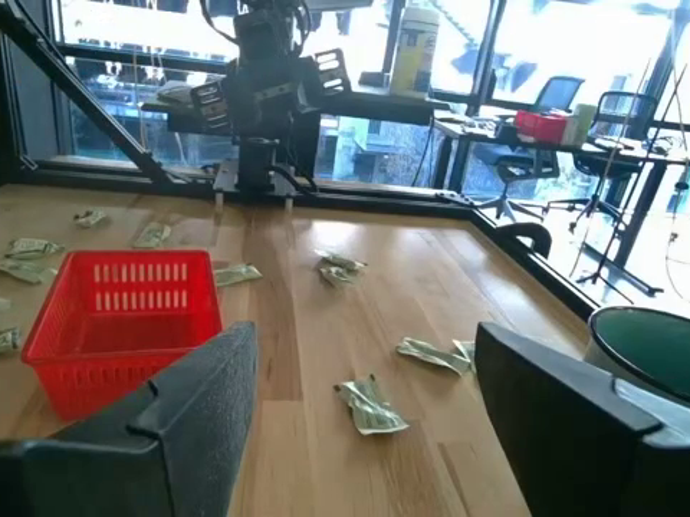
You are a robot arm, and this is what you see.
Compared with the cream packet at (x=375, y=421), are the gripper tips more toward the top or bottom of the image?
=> top
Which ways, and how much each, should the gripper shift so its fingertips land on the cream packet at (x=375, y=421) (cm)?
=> right by 2.3 centimetres, then down by 16.4 centimetres, then forward by 17.1 centimetres
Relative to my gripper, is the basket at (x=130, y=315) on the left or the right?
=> left
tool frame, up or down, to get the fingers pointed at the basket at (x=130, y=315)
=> down
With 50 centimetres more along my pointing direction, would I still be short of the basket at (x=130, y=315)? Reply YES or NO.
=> NO
